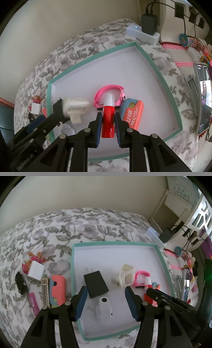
<question>Range to the red tube seen at (108, 123)?</question>
<answer>about 10.7 cm</answer>
<question>The teal-rimmed tray seen at (156, 69) to the pink watch seen at (105, 90), how far?</question>
<answer>about 11.6 cm</answer>
<question>If I drew a straight line from the red tube seen at (108, 123) to point (74, 50), how long would it be?</question>
<answer>about 30.0 cm</answer>
<question>I want to know how far point (137, 105) is from the camera.</question>
<answer>about 13.0 cm</answer>
<question>If you stretched a string from point (68, 40) straight to point (106, 36), how long would it be?</question>
<answer>about 23.8 cm</answer>
<question>Does point (68, 40) appear closer to the camera than the pink watch seen at (105, 90) in this picture? Answer yes or no.</question>
<answer>no</answer>
